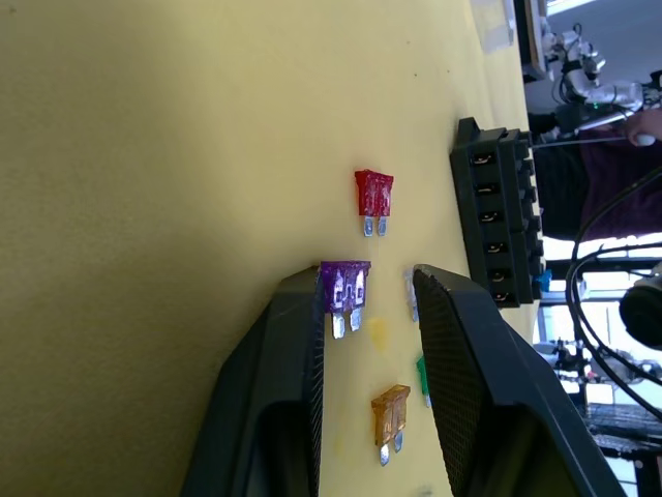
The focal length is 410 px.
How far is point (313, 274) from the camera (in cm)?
8.9
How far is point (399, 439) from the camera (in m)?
0.122
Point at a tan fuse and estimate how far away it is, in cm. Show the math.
Pixel: (389, 406)
Edges: (381, 463), (392, 387)
Size in pixels = sqrt((392 - 381)^2 + (463 - 387)^2) = 77 px
Physical size: about 2.1 cm
Depth = focal length * physical size / size in pixels = 410 * 2.1 / 77 = 11.2 cm
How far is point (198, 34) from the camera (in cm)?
7.3
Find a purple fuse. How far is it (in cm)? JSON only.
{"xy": [343, 276], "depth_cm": 9.9}
